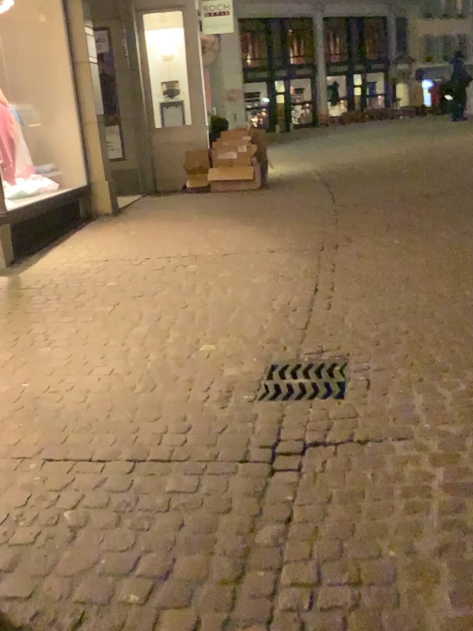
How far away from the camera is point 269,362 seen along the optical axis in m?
3.73

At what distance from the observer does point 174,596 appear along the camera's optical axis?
2136 mm

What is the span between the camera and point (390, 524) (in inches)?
91.8

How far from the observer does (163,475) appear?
2.77 meters

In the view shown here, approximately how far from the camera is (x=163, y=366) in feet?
12.5

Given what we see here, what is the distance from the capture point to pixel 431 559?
7.03ft

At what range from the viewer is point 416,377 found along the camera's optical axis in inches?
132

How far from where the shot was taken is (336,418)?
3.07m

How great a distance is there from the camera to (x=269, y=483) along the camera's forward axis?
267 cm

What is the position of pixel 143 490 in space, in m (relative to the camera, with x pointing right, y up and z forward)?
(-0.31, -0.59, 2.68)

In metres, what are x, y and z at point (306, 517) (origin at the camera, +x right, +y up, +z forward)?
(0.21, -0.62, 2.44)
